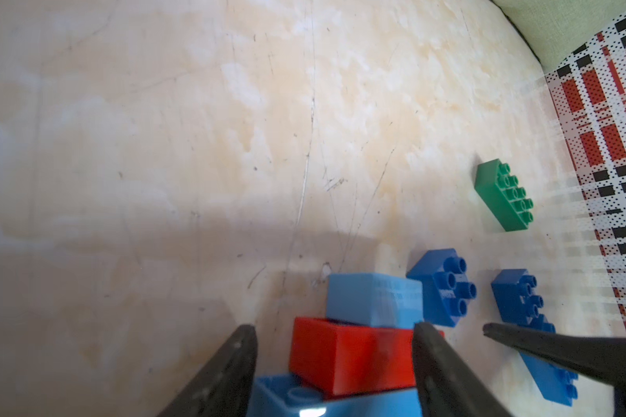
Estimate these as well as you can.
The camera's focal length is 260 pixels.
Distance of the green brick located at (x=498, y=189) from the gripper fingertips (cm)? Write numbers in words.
twenty-one centimetres
